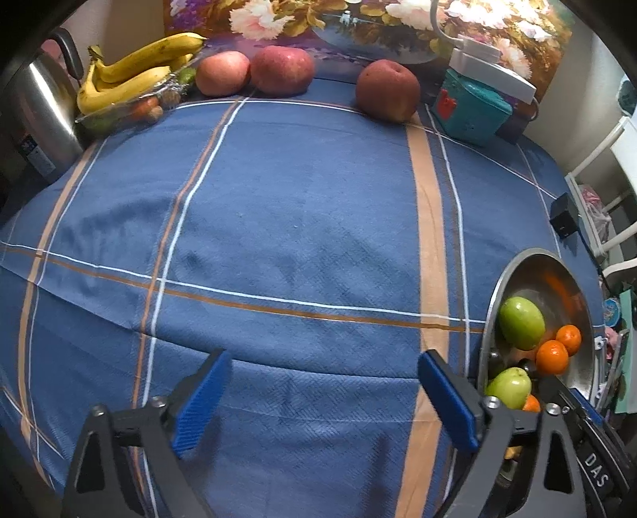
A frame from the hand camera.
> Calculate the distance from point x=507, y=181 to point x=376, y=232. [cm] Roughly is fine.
Approximately 23 cm
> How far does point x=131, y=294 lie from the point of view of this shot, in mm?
Approximately 147 mm
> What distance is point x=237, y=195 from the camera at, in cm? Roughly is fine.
Approximately 18 cm
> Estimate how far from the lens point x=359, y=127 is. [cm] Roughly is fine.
Approximately 22 cm
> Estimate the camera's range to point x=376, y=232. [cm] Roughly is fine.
Approximately 18 cm
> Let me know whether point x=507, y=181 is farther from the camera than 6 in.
Yes
